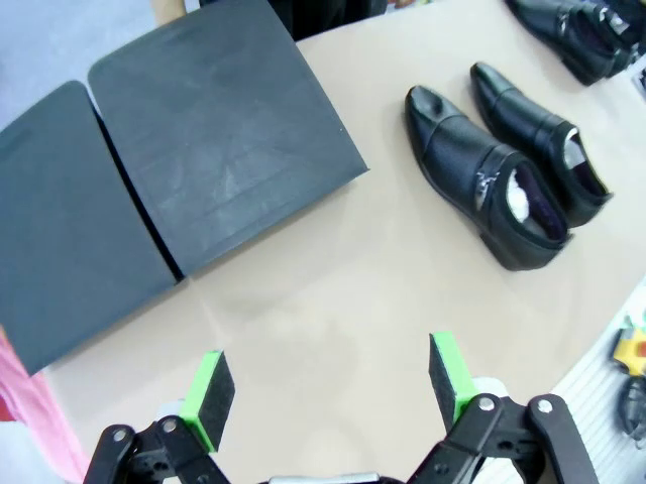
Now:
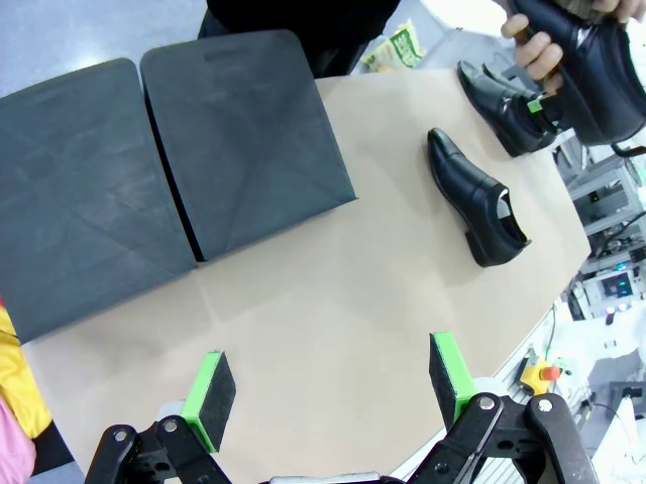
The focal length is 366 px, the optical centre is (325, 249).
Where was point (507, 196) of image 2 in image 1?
[577, 137]
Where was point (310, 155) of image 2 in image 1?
[298, 128]
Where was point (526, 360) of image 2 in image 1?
[621, 332]
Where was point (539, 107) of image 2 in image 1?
[602, 19]
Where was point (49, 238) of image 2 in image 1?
[34, 276]
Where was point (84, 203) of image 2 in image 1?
[57, 236]
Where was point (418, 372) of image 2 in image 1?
[475, 372]
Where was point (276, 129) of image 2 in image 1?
[248, 107]
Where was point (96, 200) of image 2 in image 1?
[67, 231]
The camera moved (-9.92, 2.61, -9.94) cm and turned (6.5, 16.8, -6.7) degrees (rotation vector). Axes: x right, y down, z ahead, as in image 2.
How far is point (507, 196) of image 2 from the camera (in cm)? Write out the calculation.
In image 1: (577, 137)
Lens distortion: too large to triangulate
Estimated depth ~ 57.8 cm
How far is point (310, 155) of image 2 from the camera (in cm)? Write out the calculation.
In image 1: (298, 128)
Lens distortion: small
Without the rotation = (298, 128) rotated by (-6.5, -16.8, 6.7) degrees = (200, 158)
Parallax in x = 200 - 310 = -110 px
Pixels from centre = 200 - 325 = -125 px
Depth = (focal length * move right - pixels from centre * move ahead) / parallax = (366 * (-9.92) - (-125) * (-9.94)) / (-110) = (-3630.72 - 1242.5) / (-110) = -4873.22 / (-110) = 44.3 cm
